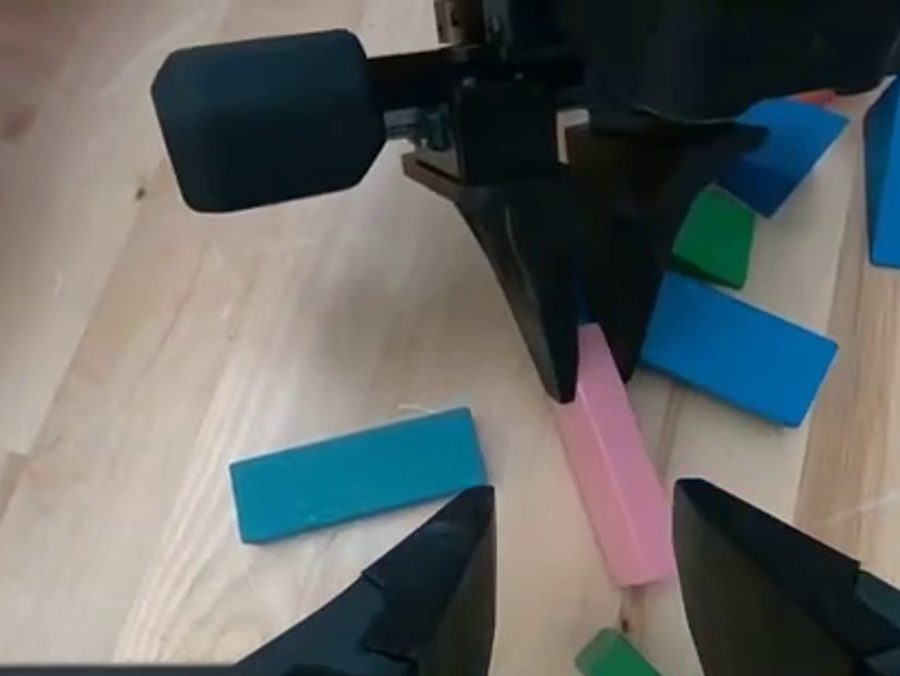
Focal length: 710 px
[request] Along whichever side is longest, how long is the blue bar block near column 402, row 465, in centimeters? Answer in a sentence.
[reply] Tip to tip, the blue bar block near column 402, row 465 measures about 7.1 centimeters.
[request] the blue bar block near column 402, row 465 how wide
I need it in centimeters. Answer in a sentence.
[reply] The blue bar block near column 402, row 465 is roughly 2.3 centimeters across.
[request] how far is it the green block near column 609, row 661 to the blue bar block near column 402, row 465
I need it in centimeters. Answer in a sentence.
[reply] The green block near column 609, row 661 and the blue bar block near column 402, row 465 sit about 7.9 centimeters from each other.
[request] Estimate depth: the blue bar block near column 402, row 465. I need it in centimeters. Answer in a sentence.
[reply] The blue bar block near column 402, row 465 lies at roughly 20.6 centimeters from the camera.
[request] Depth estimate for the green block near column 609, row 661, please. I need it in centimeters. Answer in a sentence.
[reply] From the viewpoint of this photo, the green block near column 609, row 661 is 18.6 centimeters away.
